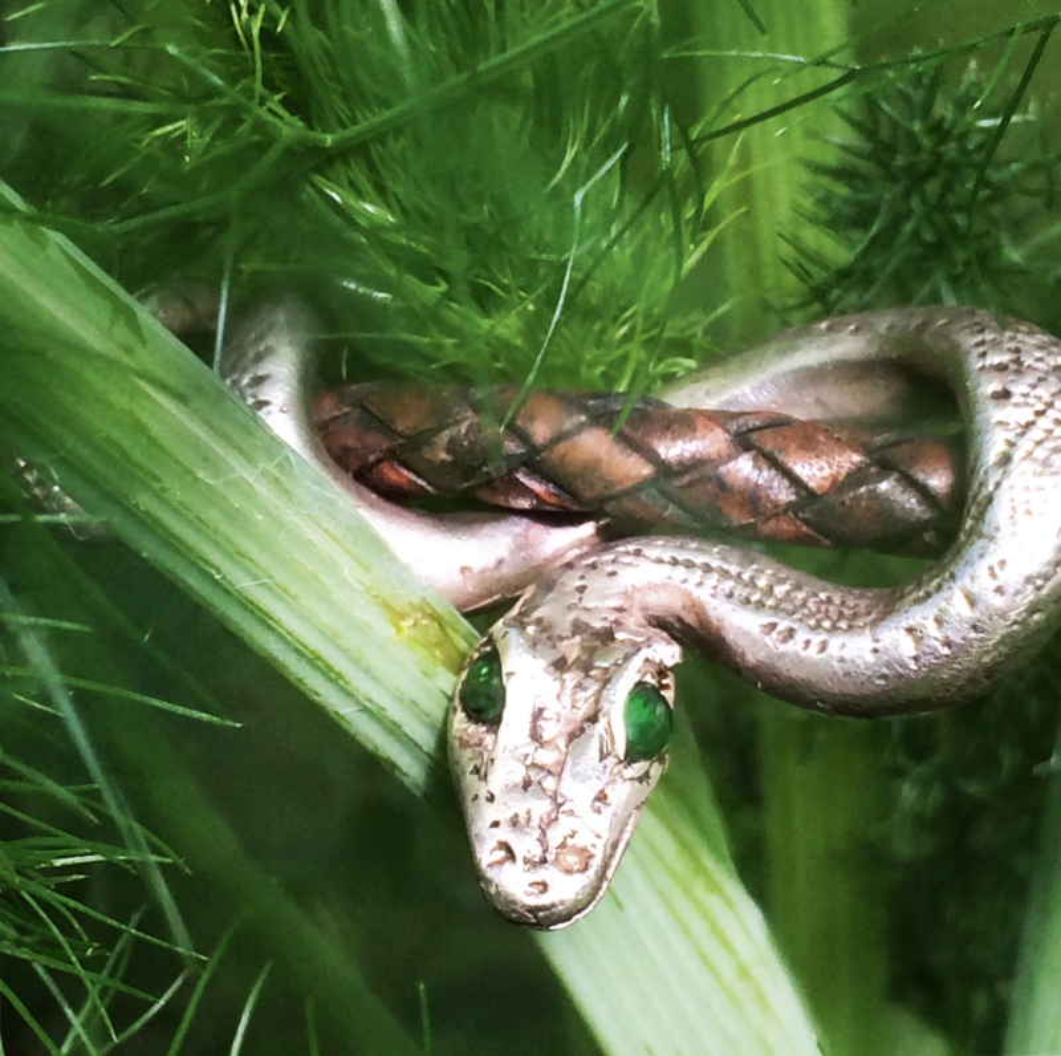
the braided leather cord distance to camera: 2 inches.
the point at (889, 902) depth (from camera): 3 inches.
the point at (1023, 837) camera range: 3 inches.
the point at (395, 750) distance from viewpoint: 2 inches.
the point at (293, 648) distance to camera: 2 inches.
